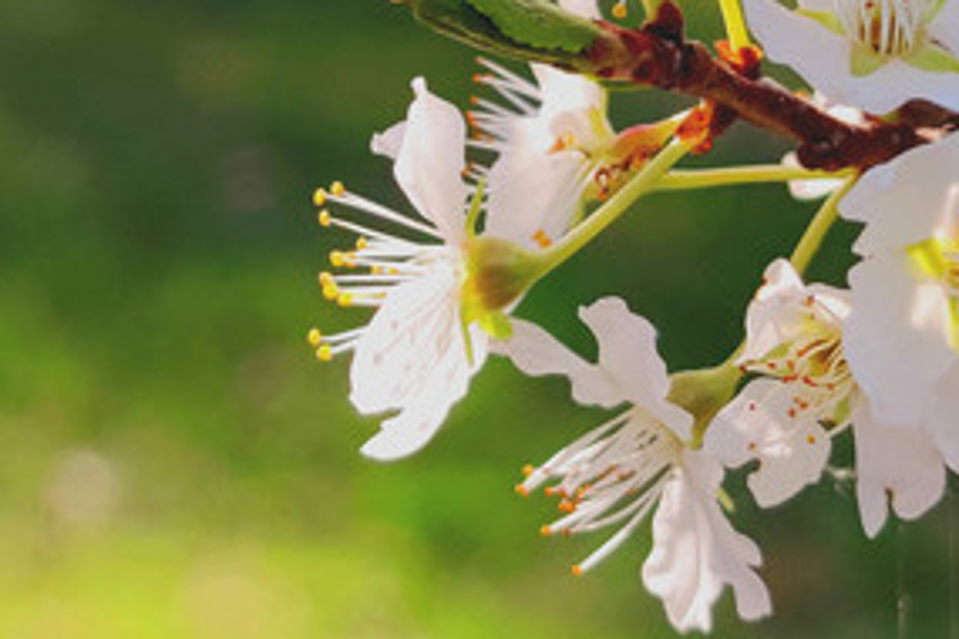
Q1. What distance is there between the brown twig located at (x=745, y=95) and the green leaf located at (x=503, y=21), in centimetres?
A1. about 2.3 centimetres

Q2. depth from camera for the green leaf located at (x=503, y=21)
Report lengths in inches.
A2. about 7.6 inches

